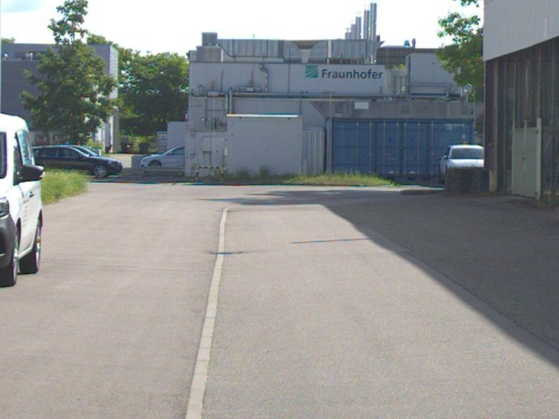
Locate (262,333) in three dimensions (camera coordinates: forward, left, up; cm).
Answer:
(1975, 14, -102)

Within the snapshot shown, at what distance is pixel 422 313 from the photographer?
844 inches

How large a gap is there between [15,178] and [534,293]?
540 cm

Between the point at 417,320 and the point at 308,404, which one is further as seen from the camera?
the point at 417,320

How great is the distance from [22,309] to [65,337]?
2682 millimetres

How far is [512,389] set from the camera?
14.8 metres

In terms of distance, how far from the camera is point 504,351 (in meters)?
17.4

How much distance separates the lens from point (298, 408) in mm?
14257

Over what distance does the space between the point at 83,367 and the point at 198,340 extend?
258 cm

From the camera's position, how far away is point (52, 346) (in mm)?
17904

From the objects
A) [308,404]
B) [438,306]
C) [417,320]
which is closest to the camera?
[308,404]

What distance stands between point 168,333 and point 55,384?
4.20 m

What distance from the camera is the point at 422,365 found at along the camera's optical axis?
654 inches

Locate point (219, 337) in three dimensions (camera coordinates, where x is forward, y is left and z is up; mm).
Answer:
(19340, 486, -1027)

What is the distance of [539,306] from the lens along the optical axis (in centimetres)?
2169

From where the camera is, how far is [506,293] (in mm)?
23720

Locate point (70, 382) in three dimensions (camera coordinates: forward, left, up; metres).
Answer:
(15.49, 1.36, -1.12)

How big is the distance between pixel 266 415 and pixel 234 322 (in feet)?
22.4

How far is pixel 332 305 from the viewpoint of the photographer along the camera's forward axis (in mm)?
22683

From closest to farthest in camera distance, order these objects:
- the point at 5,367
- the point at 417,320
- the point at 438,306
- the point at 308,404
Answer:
the point at 308,404, the point at 5,367, the point at 417,320, the point at 438,306

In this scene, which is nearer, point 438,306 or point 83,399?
point 83,399

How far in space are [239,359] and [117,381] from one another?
2.03 meters
